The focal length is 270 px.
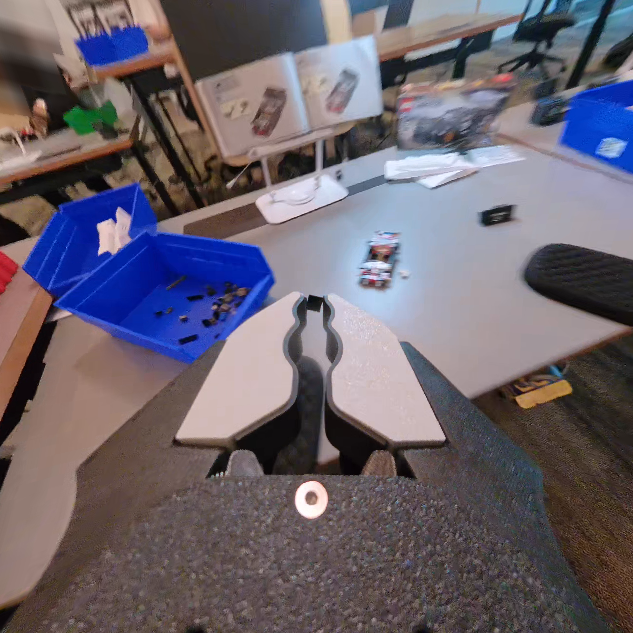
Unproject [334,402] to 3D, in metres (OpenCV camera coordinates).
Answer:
(0.005, 0.023, 0.073)

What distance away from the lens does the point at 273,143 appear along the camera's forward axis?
56.6cm

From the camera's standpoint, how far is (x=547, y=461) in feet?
2.85

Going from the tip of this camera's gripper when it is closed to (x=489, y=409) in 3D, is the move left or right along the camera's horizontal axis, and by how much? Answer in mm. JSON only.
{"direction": "right", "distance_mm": 643}

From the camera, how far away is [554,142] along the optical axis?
0.71m

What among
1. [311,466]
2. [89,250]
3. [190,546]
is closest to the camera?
[190,546]

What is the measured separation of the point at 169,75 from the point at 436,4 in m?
4.74

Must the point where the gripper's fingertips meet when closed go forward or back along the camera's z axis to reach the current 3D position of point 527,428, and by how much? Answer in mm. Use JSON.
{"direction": "forward", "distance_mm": 788}

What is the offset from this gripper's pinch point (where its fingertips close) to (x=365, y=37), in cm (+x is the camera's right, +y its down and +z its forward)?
(10.1, -55.8, 39.7)

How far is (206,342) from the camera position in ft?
1.53

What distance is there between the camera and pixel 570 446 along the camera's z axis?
2.888ft

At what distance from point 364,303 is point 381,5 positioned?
0.71 metres

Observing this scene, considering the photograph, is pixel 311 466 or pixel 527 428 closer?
pixel 311 466

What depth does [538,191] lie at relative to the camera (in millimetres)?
588

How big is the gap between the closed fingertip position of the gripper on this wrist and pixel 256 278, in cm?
38.8

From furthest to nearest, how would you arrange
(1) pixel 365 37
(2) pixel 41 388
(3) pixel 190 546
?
(1) pixel 365 37, (2) pixel 41 388, (3) pixel 190 546

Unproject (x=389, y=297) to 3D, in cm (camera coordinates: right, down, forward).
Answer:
(12.9, -3.4, 47.0)

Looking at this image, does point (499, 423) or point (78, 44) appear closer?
point (499, 423)

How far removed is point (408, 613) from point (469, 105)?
95.1cm

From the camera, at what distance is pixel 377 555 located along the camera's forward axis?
43 mm

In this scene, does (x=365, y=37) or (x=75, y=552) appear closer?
(x=75, y=552)

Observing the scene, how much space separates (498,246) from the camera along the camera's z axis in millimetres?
503

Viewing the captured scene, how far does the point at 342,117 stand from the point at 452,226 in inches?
13.03

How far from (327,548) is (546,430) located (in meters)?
1.24

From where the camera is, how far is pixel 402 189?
683mm

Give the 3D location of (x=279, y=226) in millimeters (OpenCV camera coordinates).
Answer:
(-93, -228, 669)

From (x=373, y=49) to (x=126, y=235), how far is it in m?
0.67
